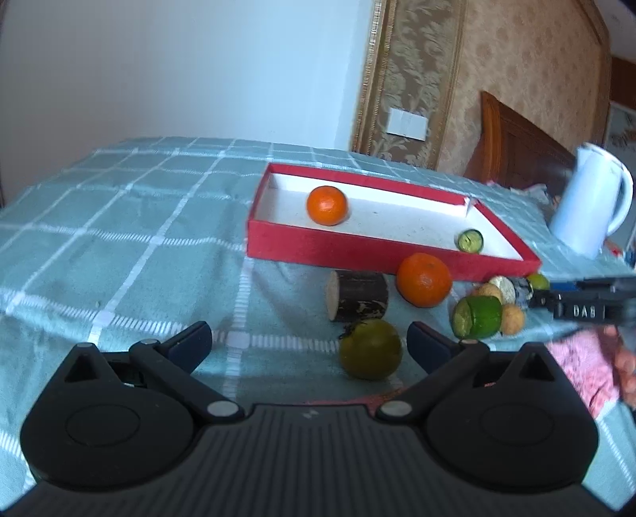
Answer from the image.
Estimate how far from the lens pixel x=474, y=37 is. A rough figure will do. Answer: 86 cm
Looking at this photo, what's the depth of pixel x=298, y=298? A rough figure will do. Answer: 21 cm
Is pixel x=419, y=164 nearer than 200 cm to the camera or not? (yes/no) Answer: yes
